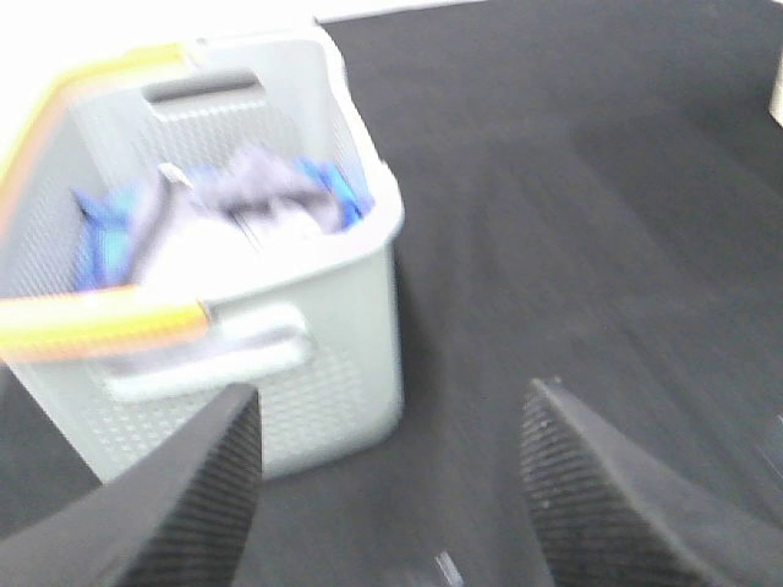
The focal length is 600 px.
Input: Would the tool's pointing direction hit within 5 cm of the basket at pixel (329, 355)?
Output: no
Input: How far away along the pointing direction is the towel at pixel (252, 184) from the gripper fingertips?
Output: 41.8 cm
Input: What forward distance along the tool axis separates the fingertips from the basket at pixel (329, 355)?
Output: 22.7 cm
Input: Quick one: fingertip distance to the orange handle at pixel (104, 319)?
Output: 23.0 cm
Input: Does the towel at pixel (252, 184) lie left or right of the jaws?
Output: left
